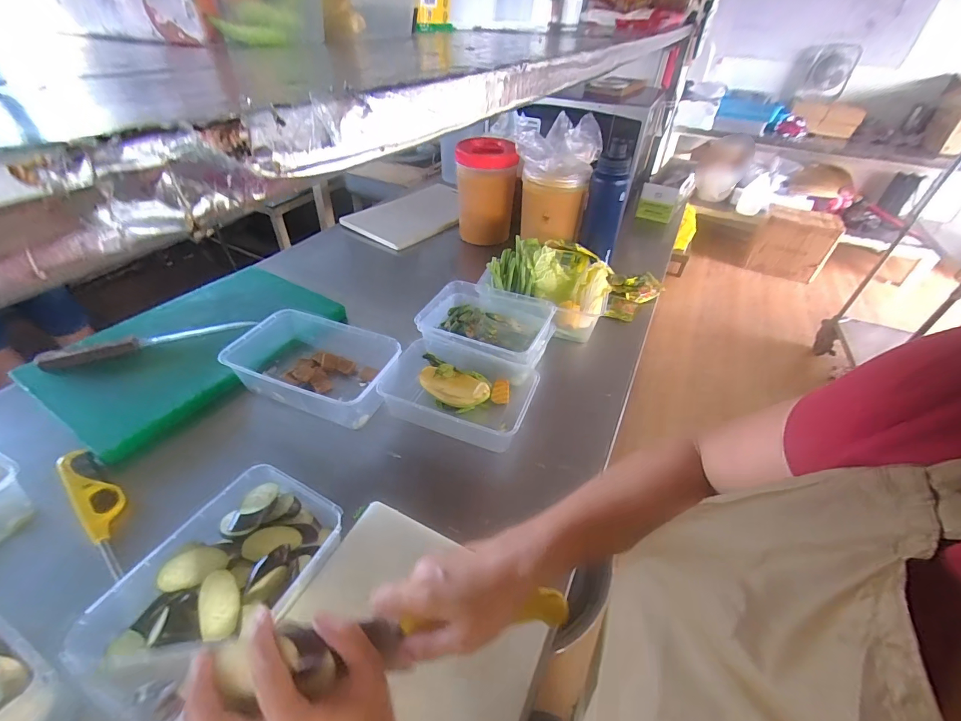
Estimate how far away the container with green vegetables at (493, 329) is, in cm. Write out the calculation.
Edge pixels: (430, 300), (550, 339)
Physical size: about 23.0 cm
Size in pixels = sqrt((550 - 430)^2 + (339 - 300)^2) = 126 px
Focal length: about 400 px
Depth = focal length * physical size / size in pixels = 400 * 23.0 / 126 = 73.0 cm
